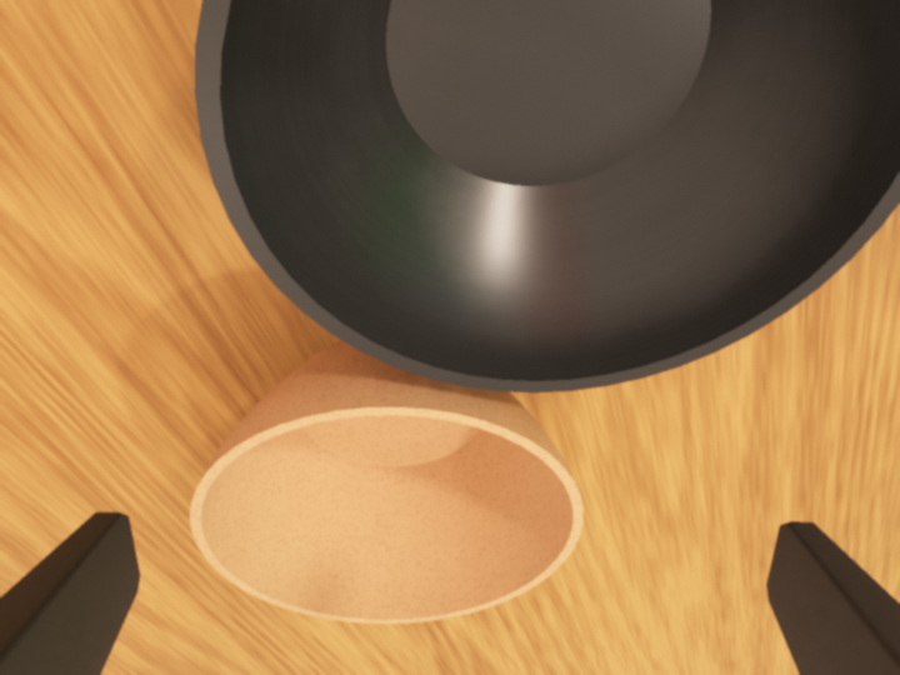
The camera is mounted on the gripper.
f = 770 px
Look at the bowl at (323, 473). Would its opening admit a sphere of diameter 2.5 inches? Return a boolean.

True

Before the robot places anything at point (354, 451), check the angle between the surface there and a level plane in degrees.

0°

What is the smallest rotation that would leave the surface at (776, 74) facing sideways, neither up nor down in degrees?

42°

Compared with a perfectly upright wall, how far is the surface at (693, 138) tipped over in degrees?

47°

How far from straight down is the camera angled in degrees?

44°

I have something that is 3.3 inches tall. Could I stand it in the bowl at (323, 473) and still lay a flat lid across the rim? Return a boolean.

False

